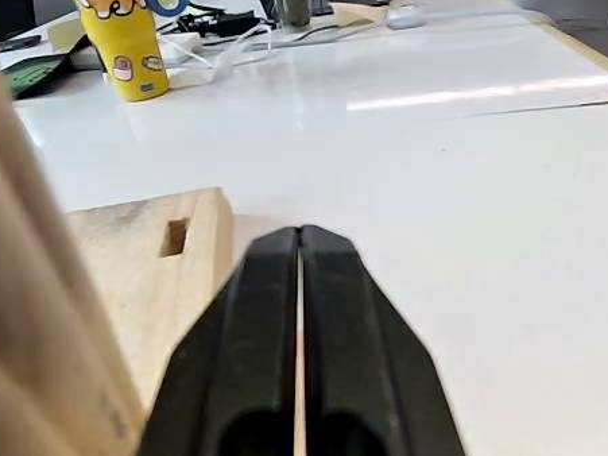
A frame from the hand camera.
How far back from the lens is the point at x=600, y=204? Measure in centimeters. 24.9
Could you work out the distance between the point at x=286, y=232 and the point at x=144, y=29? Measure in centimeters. 49.8
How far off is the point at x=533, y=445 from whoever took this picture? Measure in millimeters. 150
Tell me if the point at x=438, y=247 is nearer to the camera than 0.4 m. yep
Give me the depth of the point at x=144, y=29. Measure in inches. 19.1
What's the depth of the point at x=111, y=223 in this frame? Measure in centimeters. 25.3
